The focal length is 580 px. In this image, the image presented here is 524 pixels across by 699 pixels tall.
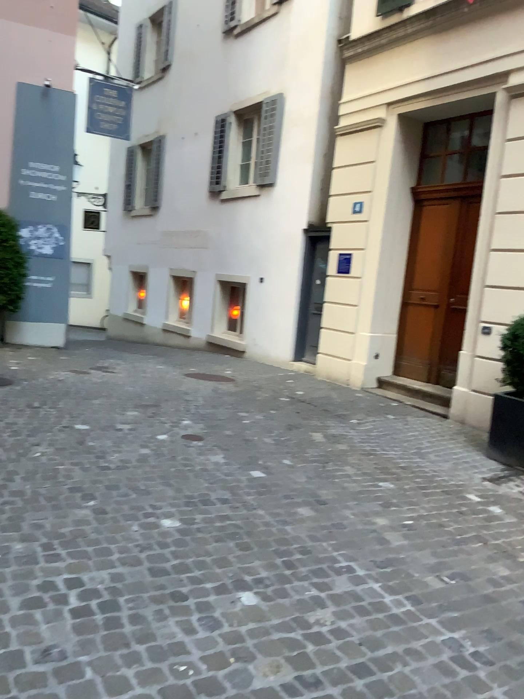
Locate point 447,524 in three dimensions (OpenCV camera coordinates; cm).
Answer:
(116, 114, 362)

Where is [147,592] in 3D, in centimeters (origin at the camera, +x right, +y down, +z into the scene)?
(-46, 101, 233)

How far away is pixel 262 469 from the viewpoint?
4133mm

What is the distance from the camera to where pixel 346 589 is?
2.63 m

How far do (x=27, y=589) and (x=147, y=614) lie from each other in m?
0.47

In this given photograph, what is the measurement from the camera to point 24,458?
3.52 m

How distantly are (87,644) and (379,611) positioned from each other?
4.01 ft

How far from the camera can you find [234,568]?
2.66 metres

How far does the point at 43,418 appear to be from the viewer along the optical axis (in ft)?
14.5

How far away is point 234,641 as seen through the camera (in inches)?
83.6

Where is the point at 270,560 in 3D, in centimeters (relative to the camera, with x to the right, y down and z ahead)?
(4, 105, 280)

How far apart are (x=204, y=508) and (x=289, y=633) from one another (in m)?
1.13

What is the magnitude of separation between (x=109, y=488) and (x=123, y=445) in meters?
0.87

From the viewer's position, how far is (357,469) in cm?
440

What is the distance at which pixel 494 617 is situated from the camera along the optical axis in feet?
8.45

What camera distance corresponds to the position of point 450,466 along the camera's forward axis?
4.75 metres
